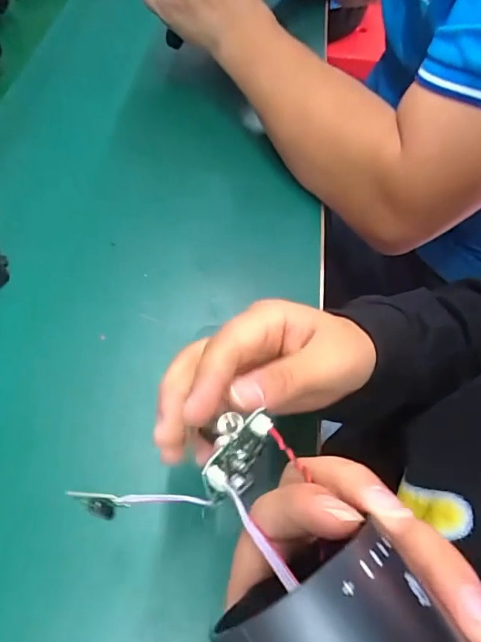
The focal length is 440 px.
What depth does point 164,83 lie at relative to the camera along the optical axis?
480 millimetres

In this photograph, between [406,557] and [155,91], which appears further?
[155,91]

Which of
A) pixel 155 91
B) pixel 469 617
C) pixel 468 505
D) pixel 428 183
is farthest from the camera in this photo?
pixel 155 91

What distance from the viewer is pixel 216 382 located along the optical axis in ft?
0.559

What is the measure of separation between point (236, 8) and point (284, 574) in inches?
18.24

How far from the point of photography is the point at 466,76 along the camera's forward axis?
12.33 inches

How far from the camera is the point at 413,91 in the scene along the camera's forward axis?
0.360 meters

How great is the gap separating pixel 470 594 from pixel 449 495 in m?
0.124

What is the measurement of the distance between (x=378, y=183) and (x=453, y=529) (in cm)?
25.0

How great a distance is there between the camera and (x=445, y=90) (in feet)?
1.082

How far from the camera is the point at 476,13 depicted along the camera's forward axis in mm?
304

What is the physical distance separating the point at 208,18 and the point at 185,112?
91 millimetres

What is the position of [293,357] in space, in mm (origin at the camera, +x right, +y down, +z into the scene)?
(24, 17, 207)

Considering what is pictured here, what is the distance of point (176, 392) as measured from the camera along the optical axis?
7.22 inches

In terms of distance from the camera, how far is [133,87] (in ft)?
1.556

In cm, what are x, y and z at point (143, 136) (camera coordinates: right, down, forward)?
(-11.3, -20.8, 49.6)

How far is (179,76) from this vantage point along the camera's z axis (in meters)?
0.486

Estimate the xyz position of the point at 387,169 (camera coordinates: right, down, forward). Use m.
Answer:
(0.111, -0.116, 0.354)

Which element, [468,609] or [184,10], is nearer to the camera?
[468,609]

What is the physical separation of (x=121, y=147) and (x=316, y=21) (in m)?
0.398

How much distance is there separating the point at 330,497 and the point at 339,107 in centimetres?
36.5

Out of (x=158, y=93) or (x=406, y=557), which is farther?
(x=158, y=93)

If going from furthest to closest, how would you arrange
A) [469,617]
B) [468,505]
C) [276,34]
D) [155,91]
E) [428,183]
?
1. [155,91]
2. [276,34]
3. [428,183]
4. [468,505]
5. [469,617]
